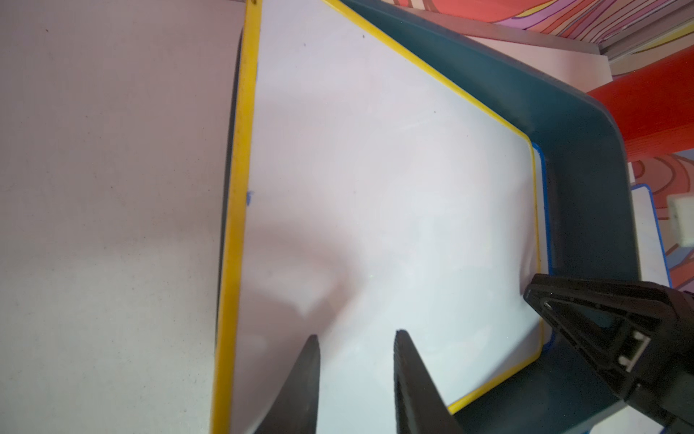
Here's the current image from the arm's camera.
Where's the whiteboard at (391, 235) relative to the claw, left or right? My answer: right.
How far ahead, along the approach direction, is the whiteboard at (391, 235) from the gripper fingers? Looks like 4.7 cm.
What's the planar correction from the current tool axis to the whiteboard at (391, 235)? Move the gripper 2.3 cm to the right and 2.1 cm up.
